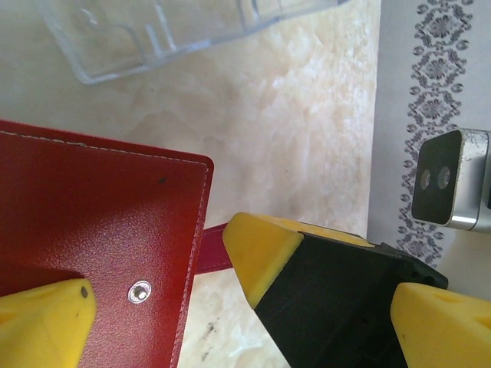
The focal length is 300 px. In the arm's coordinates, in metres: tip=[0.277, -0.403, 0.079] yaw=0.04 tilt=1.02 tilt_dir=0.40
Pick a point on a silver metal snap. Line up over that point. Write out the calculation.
Silver metal snap: at (139, 293)
Spot straight below the gripper: (166, 270)
Gap right in the picture ≈ -0.009 m
Gap up in the picture ≈ -0.006 m
Picture right, in the arm's axes = (cos(yaw), sin(yaw)) = (cos(0.04), sin(0.04)) = (0.999, 0.040)
Picture up, in the arm's axes = (-sin(yaw), cos(yaw)) = (-0.040, 0.999)
Move = gap right · picture right + gap up · picture up = -0.009 · (0.999, 0.040) + (-0.006) · (-0.040, 0.999) = (-0.009, -0.006) m
New position = tip + move = (0.277, -0.403) + (-0.009, -0.006) = (0.268, -0.409) m
Length of the move = √((-0.009)² + (-0.006)²) = 0.011 m
Lined up before the move (within 0.02 m)? 0.011 < 0.02, so yes
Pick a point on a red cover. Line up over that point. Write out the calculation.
Red cover: at (108, 212)
Spot straight below the gripper: (166, 270)
Gap right in the picture ≈ -0.019 m
Gap up in the picture ≈ 0.025 m
Picture right, in the arm's axes = (cos(yaw), sin(yaw)) = (cos(0.04), sin(0.04)) = (0.999, 0.040)
Picture up, in the arm's axes = (-sin(yaw), cos(yaw)) = (-0.040, 0.999)
Move = gap right · picture right + gap up · picture up = -0.019 · (0.999, 0.040) + 0.025 · (-0.040, 0.999) = (-0.020, 0.024) m
New position = tip + move = (0.277, -0.403) + (-0.020, 0.024) = (0.257, -0.379) m
Length of the move = √((-0.020)² + 0.024²) = 0.031 m
Lined up before the move (within 0.02 m)? 0.031 ≥ 0.02, so no
